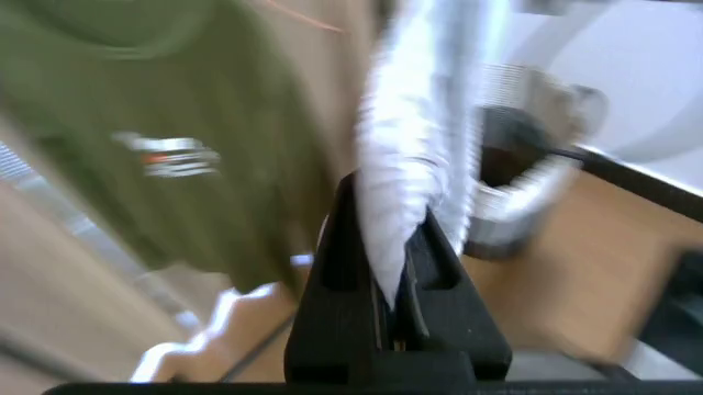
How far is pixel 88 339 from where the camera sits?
2.865ft

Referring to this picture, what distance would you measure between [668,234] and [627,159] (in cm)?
27.5

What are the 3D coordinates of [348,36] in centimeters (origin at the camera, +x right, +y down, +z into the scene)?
(0.7, -40.8, 92.8)

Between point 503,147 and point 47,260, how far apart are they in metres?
1.331

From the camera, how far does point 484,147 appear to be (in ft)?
4.169

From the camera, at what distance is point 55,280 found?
780mm

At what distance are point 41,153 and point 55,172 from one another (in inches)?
1.74

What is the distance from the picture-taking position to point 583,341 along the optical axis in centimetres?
92.9

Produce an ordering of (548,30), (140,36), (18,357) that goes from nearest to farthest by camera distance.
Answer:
(140,36)
(18,357)
(548,30)

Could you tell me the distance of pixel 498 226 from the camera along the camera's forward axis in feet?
2.954

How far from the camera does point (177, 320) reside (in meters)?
1.001

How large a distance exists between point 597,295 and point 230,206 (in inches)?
40.97

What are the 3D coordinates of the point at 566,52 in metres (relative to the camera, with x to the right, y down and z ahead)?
(0.727, -0.466, 1.167)

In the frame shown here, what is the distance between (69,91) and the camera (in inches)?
16.83

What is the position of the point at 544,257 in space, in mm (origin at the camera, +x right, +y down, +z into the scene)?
(617, 199, 1099)

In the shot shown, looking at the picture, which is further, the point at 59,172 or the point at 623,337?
the point at 623,337

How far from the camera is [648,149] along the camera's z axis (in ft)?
3.786

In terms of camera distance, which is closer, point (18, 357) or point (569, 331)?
point (18, 357)

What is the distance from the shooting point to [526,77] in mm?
1091

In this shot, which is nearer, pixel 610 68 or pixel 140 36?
pixel 140 36

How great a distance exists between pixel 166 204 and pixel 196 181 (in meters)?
0.100

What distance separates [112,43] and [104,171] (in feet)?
0.823

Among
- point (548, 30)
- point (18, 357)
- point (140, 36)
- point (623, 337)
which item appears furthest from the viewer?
point (548, 30)
